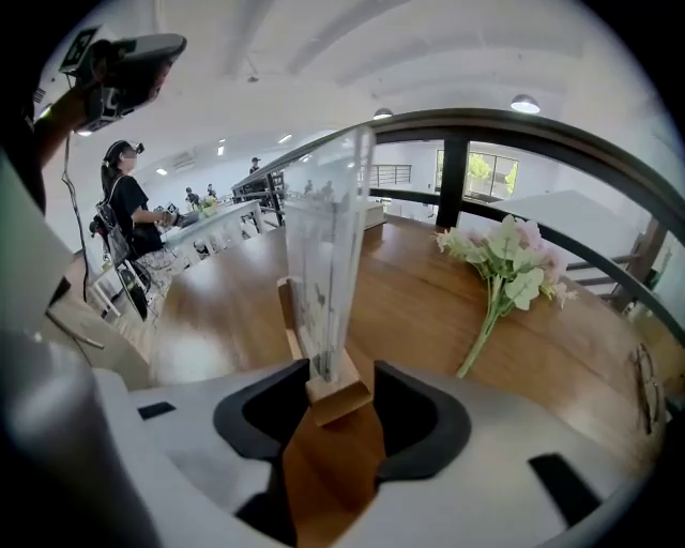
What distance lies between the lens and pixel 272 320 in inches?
7.21

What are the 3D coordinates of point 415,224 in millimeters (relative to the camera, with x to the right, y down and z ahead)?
(183, -138, 375)

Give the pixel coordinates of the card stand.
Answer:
(325, 257)

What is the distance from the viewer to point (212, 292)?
0.241m

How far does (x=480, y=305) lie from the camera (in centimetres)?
15.3

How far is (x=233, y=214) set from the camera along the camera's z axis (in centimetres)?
102.5

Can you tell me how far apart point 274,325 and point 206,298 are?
0.168 metres

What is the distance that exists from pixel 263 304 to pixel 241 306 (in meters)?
0.037

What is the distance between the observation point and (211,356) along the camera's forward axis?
0.143m

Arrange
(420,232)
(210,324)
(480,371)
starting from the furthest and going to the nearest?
1. (420,232)
2. (210,324)
3. (480,371)

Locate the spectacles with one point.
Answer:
[642, 384]

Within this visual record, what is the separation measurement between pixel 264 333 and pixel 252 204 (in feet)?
4.564

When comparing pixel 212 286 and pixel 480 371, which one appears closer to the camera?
pixel 480 371

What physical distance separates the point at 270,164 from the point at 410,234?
1.235m

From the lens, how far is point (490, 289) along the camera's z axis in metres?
0.159

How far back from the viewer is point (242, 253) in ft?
1.174

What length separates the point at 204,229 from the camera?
0.832m

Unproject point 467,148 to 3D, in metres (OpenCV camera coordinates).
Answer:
(0.282, -0.298, 0.254)

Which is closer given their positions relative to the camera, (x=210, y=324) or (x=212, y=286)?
(x=210, y=324)
